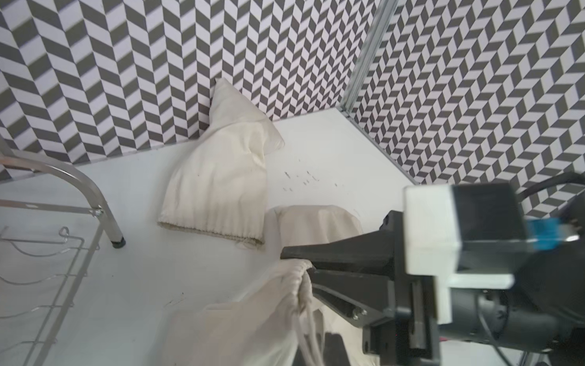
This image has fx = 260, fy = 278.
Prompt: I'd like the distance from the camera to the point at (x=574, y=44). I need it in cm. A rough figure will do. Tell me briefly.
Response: Looks like 46 cm.

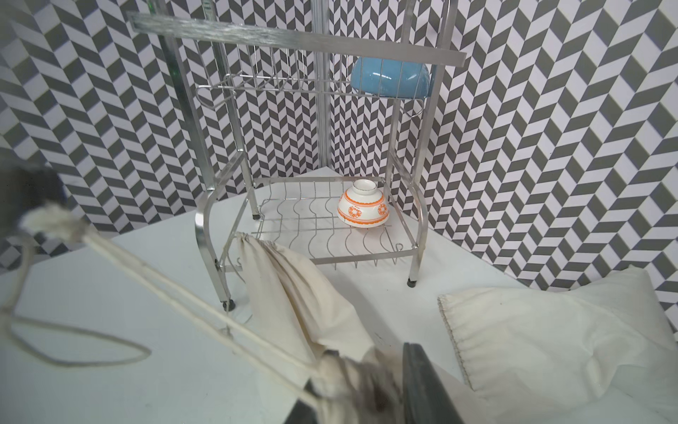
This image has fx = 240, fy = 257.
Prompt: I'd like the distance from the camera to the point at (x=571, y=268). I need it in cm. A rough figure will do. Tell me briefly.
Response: Looks like 40 cm.

